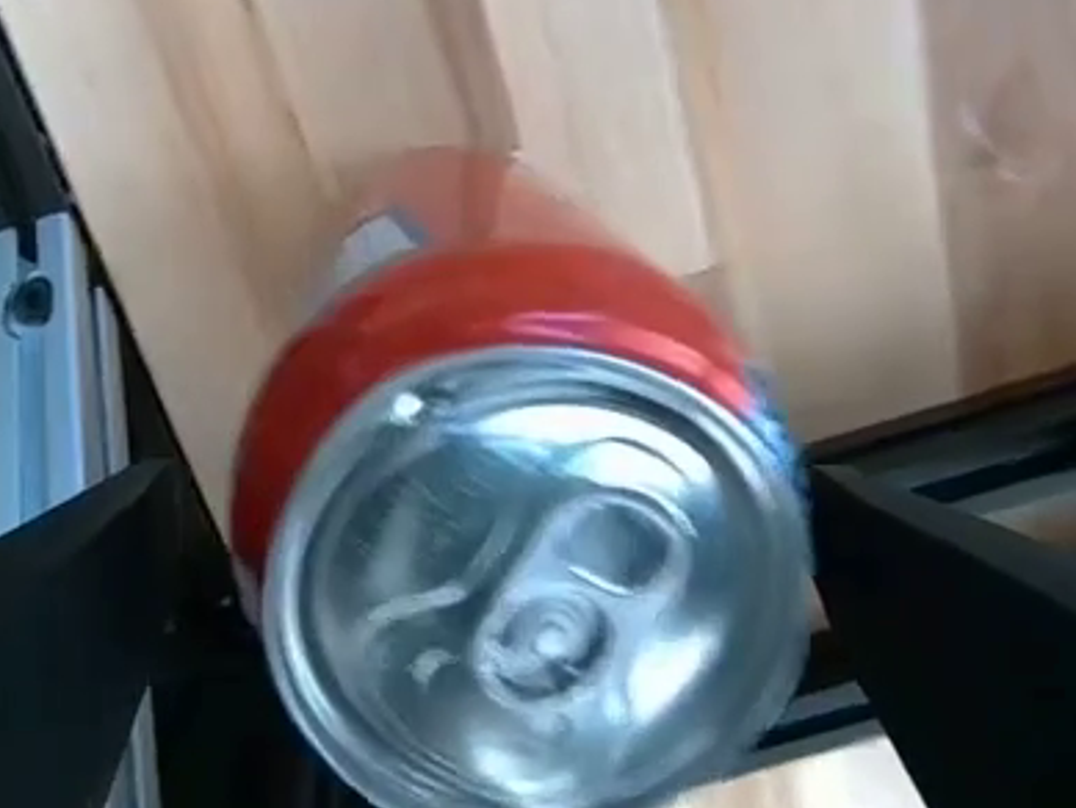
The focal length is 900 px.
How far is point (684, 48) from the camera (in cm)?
18.7
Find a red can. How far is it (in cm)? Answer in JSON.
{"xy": [518, 513], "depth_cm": 8.5}
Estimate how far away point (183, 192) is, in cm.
19.4
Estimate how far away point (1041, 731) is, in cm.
7.2
